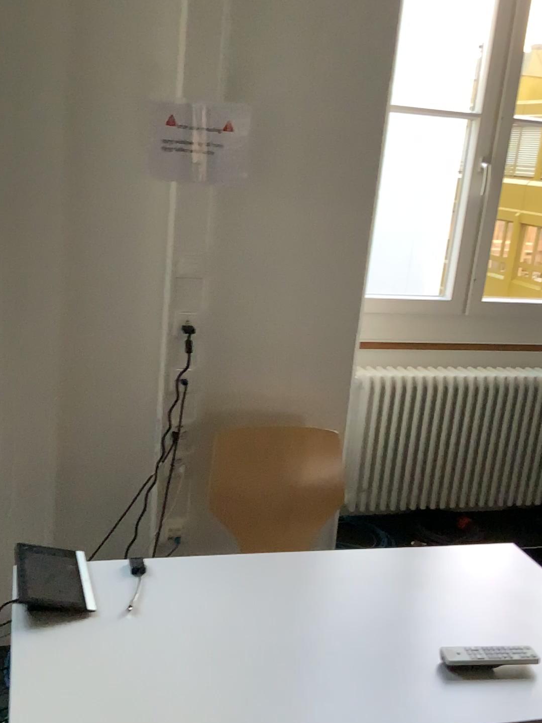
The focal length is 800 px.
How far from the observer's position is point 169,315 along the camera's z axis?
7.95 feet

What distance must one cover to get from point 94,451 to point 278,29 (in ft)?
4.56

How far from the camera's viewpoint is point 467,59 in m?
3.13

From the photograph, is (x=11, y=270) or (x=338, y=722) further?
(x=11, y=270)

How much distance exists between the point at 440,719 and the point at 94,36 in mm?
1860

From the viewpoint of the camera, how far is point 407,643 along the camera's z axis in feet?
5.04

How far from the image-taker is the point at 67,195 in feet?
7.43

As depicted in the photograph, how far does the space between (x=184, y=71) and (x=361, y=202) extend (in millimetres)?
680

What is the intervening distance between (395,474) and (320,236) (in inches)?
48.6

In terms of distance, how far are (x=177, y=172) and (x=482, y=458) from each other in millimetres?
1891

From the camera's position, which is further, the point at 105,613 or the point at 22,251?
the point at 22,251

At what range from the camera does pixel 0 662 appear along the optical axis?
2.49m

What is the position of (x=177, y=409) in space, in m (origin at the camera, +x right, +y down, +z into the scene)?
(-0.29, 0.15, 2.48)

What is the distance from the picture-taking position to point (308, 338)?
2613mm

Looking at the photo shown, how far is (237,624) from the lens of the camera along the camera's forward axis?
153cm

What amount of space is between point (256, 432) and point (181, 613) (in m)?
0.99

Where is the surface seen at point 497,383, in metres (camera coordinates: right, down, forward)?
(0.94, 0.09, 3.37)

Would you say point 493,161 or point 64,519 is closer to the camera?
point 64,519

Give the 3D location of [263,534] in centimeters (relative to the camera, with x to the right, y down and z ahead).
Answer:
(-2, 51, 238)

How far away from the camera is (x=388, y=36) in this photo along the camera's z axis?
2.41 meters

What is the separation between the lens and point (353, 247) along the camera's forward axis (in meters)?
2.56

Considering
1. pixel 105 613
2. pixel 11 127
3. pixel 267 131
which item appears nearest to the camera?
pixel 105 613

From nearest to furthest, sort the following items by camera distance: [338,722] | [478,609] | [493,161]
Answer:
[338,722] < [478,609] < [493,161]
